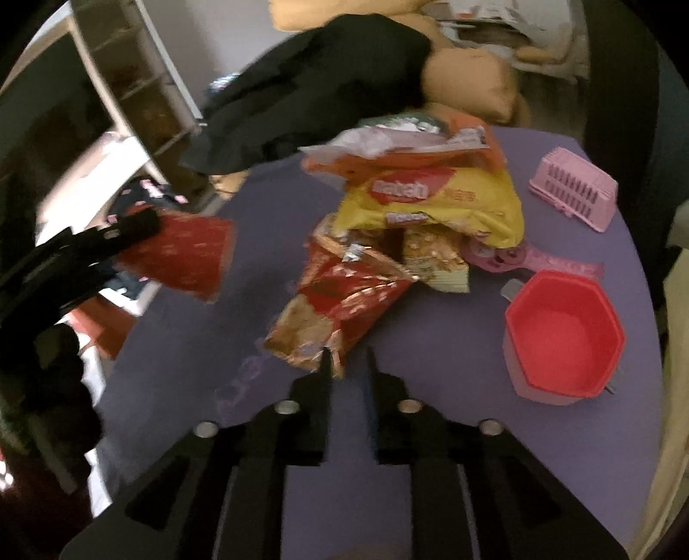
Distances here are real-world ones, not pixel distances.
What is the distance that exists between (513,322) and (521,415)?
51mm

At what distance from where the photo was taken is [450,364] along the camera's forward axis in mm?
139

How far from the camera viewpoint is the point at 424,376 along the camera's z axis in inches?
5.53

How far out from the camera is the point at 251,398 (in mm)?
167

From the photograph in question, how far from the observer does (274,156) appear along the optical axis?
0.42 metres

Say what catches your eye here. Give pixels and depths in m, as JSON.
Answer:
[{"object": "red bowl", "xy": [563, 328], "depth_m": 0.115}, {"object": "red wrapper", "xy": [340, 297], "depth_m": 0.155}, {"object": "yellow bag", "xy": [436, 202], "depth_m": 0.143}]

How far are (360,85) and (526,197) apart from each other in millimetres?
381

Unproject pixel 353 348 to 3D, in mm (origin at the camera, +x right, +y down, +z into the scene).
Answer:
(6, 36, 167)

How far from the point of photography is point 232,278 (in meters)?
0.26

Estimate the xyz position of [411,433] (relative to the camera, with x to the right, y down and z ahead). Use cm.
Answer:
(1.9, 4.0, 6.6)

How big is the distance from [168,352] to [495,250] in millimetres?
301

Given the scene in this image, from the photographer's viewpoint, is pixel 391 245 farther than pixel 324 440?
Yes

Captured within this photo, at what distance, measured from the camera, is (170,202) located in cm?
138.0

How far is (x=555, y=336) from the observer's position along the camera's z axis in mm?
115

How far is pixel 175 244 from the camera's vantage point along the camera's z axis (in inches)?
5.92

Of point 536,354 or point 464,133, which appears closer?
point 536,354

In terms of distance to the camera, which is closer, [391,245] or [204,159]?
[391,245]
